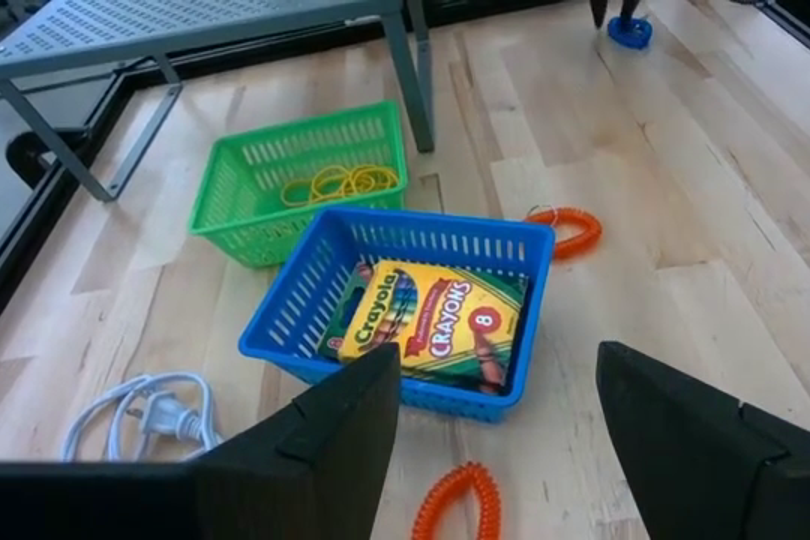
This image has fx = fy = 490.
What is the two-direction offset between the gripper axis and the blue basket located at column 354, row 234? left 7.9 centimetres, down 2.9 centimetres
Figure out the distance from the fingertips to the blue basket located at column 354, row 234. ~23.0 centimetres
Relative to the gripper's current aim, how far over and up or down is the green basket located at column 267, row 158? left 16.9 centimetres, up 0.9 centimetres
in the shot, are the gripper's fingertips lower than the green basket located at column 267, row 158 yes
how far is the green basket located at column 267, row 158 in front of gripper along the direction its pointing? ~31.4 centimetres
